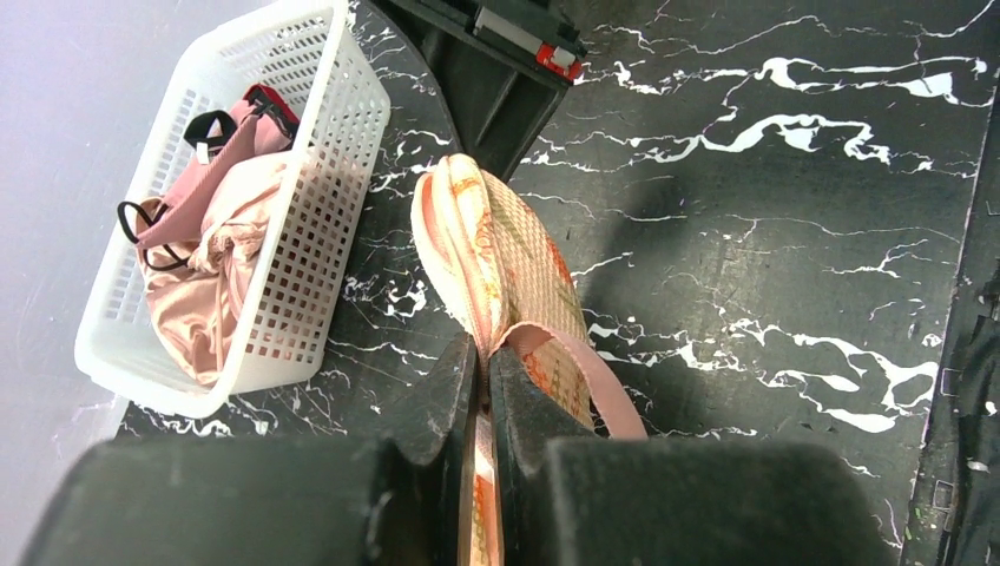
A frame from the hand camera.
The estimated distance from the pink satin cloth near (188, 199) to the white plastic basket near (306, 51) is 182 millimeters.
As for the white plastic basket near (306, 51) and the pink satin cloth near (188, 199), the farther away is the white plastic basket.
